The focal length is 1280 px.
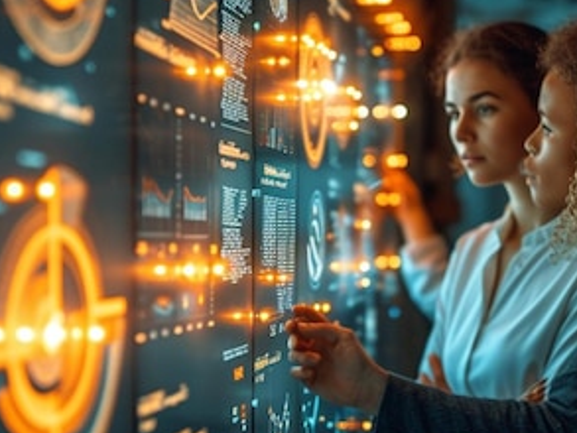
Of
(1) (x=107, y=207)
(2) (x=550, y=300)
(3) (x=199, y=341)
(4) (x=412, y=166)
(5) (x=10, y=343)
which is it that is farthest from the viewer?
(4) (x=412, y=166)

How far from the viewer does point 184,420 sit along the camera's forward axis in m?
1.40

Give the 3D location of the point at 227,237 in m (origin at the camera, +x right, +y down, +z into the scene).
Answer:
(-0.08, 0.03, 1.61)

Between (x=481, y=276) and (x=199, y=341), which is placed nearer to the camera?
(x=199, y=341)

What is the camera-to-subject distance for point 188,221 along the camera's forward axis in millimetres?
1418

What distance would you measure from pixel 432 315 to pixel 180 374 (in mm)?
2081

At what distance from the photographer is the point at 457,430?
2142 millimetres

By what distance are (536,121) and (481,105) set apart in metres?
0.12

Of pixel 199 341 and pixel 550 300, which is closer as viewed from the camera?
pixel 199 341

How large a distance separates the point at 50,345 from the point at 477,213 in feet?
19.3

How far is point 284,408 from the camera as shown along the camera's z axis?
6.62 feet

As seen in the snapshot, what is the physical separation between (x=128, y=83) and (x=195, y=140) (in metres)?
0.24

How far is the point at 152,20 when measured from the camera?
4.22 ft

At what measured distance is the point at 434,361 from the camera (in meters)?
2.76

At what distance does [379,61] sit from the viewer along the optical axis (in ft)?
10.2

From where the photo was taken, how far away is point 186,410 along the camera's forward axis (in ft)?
4.62

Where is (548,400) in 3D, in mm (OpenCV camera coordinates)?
(452, 321, 2211)

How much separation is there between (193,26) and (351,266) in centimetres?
131

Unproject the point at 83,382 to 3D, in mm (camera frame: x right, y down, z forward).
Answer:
(-175, 142, 1108)

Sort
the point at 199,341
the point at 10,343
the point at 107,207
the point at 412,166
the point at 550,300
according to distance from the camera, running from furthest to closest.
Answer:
the point at 412,166, the point at 550,300, the point at 199,341, the point at 107,207, the point at 10,343

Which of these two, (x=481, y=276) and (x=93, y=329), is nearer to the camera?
(x=93, y=329)

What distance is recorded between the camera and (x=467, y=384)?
99.4 inches

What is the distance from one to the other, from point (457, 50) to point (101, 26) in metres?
1.68
